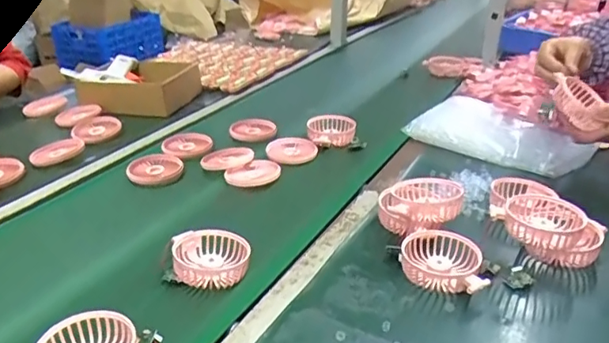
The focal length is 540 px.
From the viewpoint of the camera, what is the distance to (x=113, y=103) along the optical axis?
108.0 cm

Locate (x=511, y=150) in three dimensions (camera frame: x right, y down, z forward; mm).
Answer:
(336, -34, 880)

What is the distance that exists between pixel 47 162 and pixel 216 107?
342 mm

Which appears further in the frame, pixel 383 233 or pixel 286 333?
pixel 383 233

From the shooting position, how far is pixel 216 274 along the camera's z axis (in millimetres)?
606

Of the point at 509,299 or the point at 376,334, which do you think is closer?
the point at 376,334

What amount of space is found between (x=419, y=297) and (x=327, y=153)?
396 millimetres

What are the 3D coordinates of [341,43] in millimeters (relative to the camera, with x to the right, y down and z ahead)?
(107, -372, 1575)

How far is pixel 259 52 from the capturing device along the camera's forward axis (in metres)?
1.398

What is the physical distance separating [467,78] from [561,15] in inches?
17.56

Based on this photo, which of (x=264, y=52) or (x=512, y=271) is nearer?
(x=512, y=271)

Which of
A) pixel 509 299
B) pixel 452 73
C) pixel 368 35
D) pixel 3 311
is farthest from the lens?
pixel 368 35

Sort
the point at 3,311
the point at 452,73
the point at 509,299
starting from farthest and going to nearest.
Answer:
the point at 452,73, the point at 3,311, the point at 509,299

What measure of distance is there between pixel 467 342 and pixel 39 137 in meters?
0.864

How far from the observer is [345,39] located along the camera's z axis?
5.159ft

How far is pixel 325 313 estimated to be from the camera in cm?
57.0

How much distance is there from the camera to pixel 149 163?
86.5 cm

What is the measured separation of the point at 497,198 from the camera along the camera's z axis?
2.377 feet

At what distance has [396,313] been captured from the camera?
0.570 m

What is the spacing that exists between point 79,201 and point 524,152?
2.276 ft

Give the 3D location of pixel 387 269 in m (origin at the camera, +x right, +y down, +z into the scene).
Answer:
(0.098, 0.116, 0.635)

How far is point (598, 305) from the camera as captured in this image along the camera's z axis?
1.890 feet

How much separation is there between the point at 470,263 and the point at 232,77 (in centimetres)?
79.9
